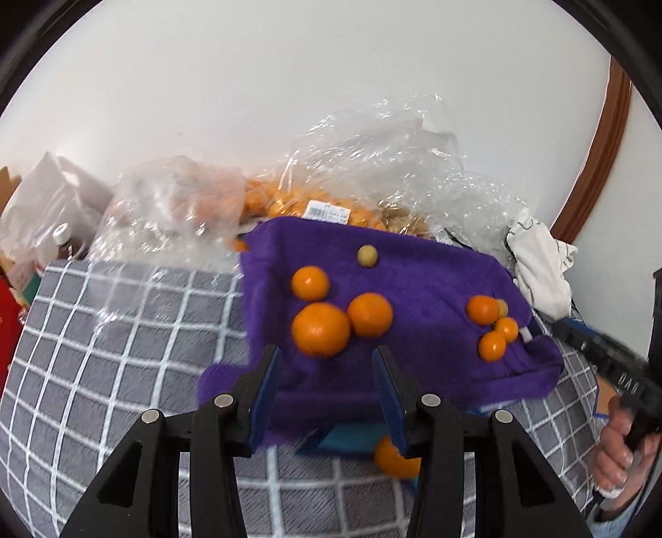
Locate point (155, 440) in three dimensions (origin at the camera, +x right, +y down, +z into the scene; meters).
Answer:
(-0.050, 0.045, 0.051)

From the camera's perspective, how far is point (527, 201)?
0.429 meters

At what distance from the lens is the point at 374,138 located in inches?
12.96

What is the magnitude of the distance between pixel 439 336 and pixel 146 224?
0.325 metres

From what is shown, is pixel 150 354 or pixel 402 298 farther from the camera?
pixel 402 298

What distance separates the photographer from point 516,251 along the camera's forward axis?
1.232 ft

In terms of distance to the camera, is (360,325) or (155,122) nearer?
(360,325)

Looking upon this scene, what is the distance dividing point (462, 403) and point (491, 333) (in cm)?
9.4

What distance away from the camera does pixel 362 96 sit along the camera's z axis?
290 mm

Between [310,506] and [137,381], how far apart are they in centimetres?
15.0

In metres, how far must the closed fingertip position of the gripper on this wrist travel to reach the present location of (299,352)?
0.066

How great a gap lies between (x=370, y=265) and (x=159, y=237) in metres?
0.234

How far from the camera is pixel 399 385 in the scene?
0.084 metres

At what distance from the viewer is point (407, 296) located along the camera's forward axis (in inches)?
10.75

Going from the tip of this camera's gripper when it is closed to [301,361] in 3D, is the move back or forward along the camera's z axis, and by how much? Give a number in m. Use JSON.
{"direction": "forward", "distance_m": 0.057}

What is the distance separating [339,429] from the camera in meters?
0.159

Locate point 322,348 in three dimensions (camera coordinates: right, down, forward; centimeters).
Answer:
(-0.4, 4.4, 17.9)

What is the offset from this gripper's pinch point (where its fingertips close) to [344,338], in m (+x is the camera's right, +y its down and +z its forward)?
(0.012, 0.003, 0.056)

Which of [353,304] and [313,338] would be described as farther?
[353,304]

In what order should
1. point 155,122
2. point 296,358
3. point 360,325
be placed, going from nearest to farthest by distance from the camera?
point 296,358 → point 360,325 → point 155,122

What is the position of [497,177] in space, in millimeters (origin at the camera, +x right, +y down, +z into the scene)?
(340, -218, 391)

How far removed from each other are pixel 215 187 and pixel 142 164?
0.366ft

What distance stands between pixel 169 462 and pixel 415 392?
85mm

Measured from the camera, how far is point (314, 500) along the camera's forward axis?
0.118 m

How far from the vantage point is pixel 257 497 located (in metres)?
0.112

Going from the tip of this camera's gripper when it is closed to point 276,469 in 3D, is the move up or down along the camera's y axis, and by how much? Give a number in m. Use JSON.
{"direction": "down", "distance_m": 0.082}

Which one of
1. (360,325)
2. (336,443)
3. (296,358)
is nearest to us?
(336,443)
